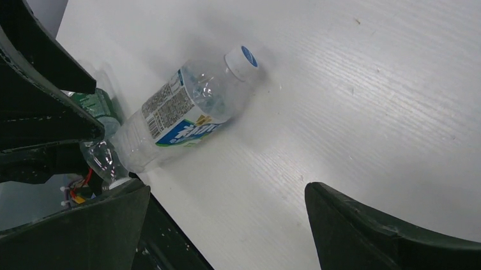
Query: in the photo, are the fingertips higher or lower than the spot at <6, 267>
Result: higher
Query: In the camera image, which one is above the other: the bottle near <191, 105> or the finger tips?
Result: the bottle near <191, 105>
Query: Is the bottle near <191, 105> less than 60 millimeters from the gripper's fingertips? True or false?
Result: false
